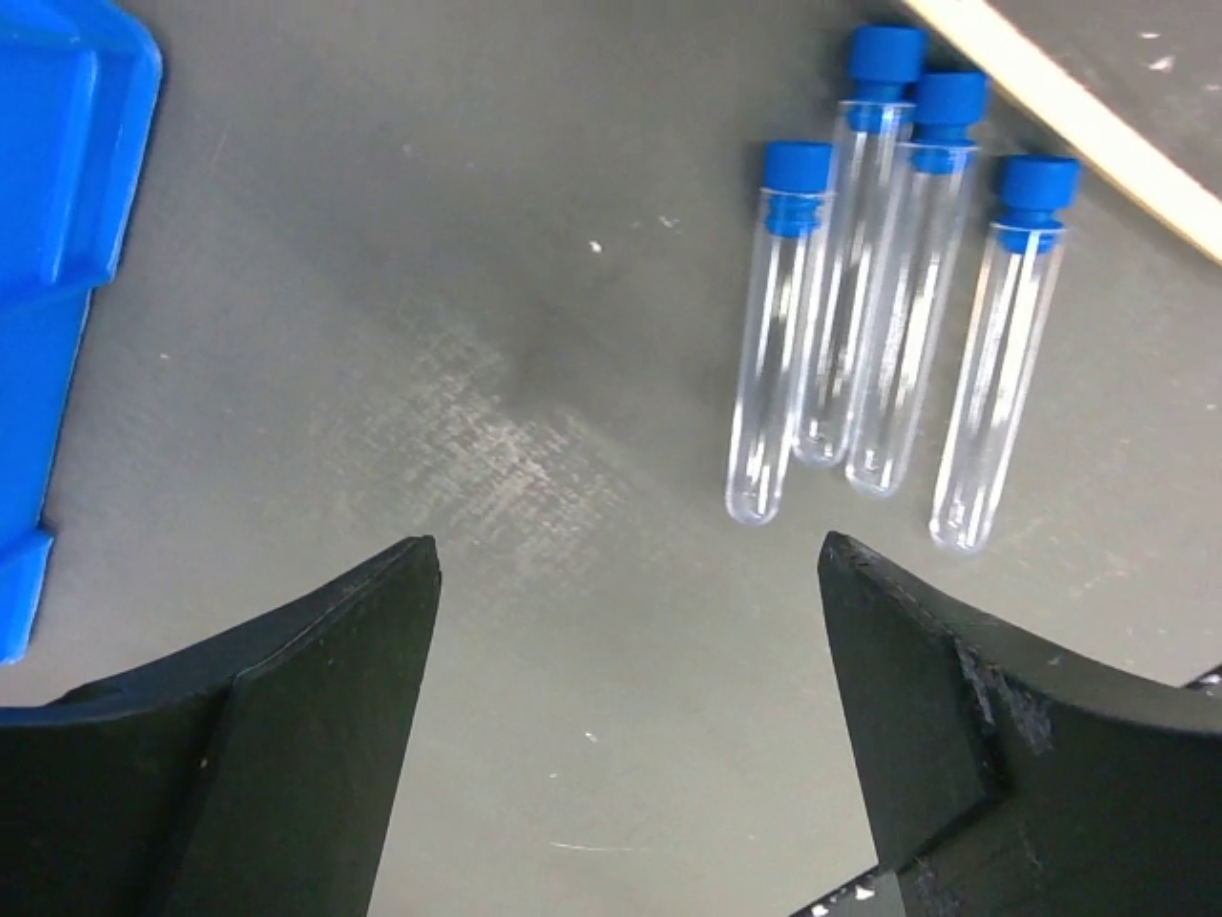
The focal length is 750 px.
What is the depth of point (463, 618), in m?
0.208
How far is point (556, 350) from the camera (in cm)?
17.1
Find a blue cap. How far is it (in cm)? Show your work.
Location: (795, 163)
Edges: (764, 164), (829, 170)
Size in the image = √((829 − 764)² + (170 − 164)²) = 65 px
Real size ≈ 1.2 cm
Depth = focal length × real size / size in the image = 750 × 1.2 / 65 = 13.8 cm
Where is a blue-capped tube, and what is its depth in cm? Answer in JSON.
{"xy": [1024, 249], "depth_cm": 14.5}
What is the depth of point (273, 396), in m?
0.182
